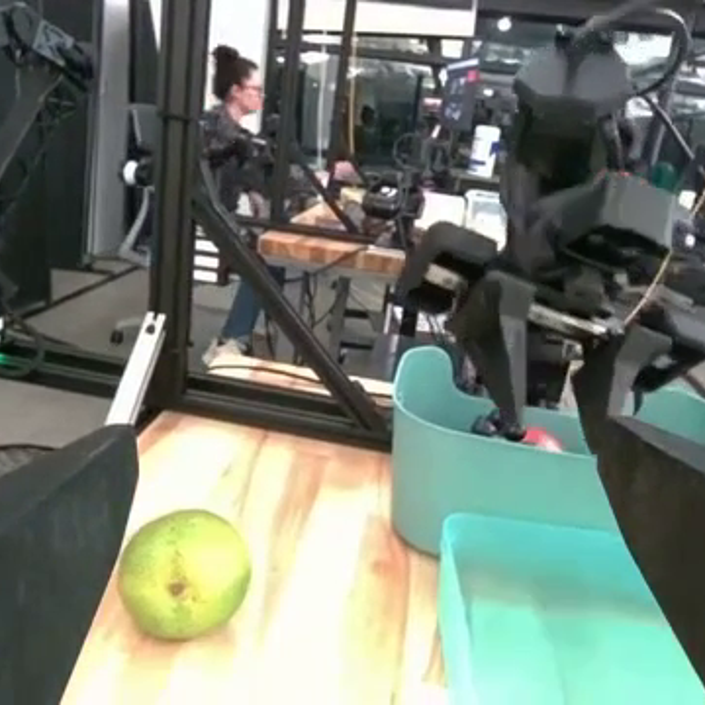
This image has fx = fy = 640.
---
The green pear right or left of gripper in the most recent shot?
left

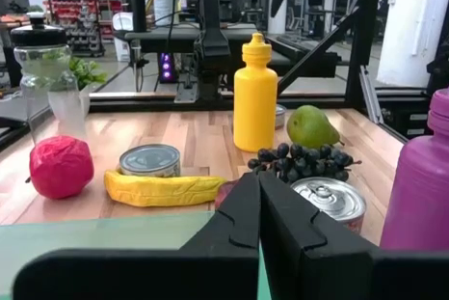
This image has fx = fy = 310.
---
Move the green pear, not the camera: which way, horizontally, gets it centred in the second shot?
left

